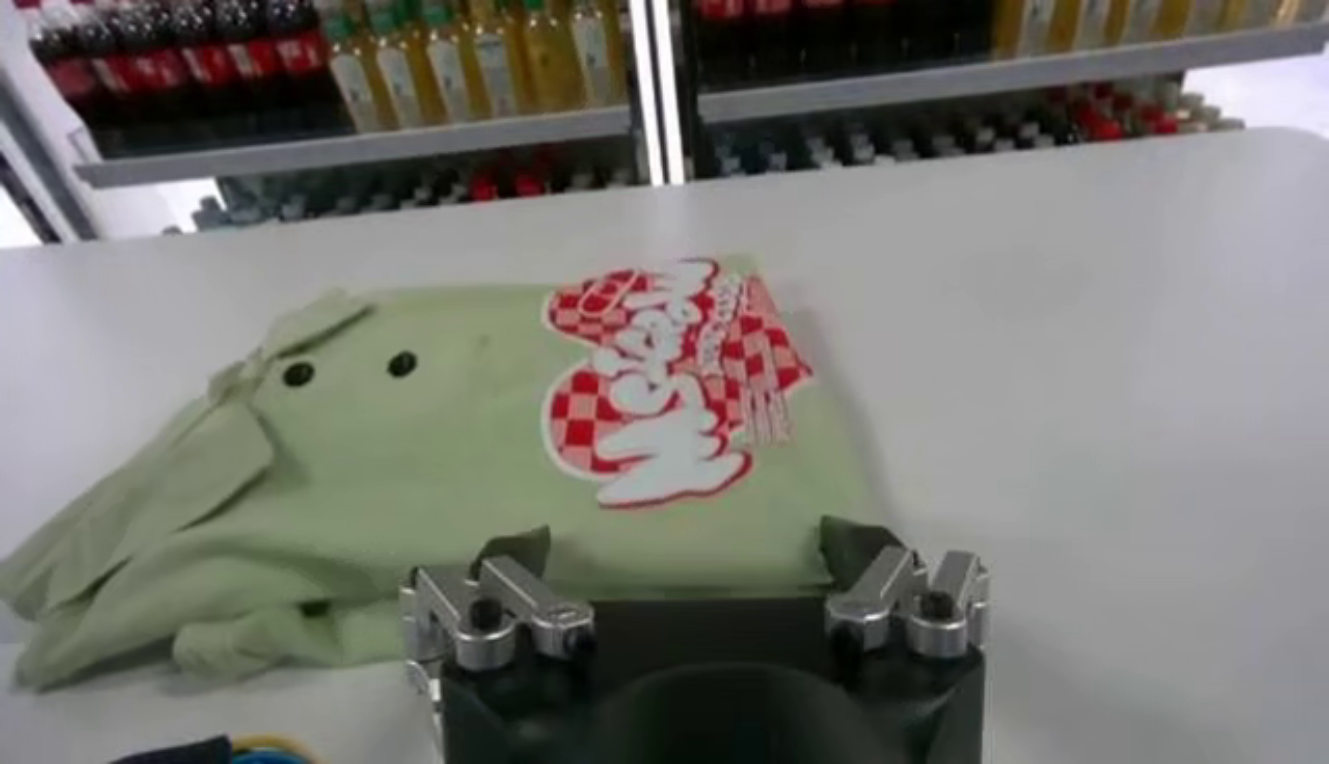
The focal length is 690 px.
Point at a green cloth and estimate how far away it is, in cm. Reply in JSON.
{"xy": [237, 547], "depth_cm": 24.7}
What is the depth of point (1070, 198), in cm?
46.1
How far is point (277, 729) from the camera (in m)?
0.219
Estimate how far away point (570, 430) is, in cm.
27.4
